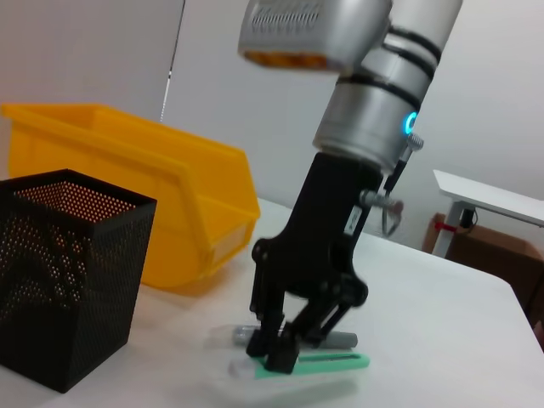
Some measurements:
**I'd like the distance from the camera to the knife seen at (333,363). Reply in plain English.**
Somewhere near 15.1 inches.

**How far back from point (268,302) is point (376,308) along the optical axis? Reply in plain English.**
It's 8.1 inches farther away.

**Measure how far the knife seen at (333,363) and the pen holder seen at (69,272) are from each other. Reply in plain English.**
Roughly 8.0 inches.

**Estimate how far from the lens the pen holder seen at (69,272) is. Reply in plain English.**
I'd say 11.3 inches.

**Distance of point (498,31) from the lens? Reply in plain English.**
Point (498,31) sits about 92.6 inches away.

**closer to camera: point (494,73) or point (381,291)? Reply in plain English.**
Point (381,291) is in front.

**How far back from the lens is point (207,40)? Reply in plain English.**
Point (207,40) sits about 31.8 inches away.

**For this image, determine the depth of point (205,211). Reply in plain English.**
Somewhere near 21.4 inches.

